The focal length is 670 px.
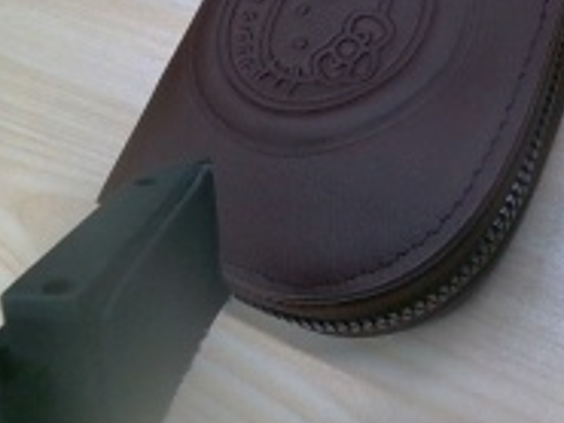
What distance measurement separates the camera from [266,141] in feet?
0.427

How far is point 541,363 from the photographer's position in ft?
0.389

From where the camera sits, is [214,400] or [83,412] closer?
[83,412]

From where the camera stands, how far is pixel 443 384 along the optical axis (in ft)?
0.413

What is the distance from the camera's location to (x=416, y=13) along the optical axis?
0.125 metres

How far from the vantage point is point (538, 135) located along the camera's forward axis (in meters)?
0.115

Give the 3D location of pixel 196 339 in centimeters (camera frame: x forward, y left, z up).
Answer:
(9.5, 1.1, -1.7)

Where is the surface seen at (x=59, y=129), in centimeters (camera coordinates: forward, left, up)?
(20.1, 6.1, 2.4)

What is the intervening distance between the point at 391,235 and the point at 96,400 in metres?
0.056

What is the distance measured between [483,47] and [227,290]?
65mm

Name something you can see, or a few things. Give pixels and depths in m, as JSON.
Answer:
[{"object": "pouch", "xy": [376, 74], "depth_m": 0.125}]

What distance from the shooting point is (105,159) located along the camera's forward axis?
18.8 centimetres

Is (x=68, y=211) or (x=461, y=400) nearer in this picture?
(x=461, y=400)

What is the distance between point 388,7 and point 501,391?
7.7 centimetres

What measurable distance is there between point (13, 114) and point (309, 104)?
11.9 cm

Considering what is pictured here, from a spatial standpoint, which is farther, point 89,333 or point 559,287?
point 559,287

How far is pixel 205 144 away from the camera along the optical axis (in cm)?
13.7

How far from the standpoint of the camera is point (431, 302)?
0.118 metres
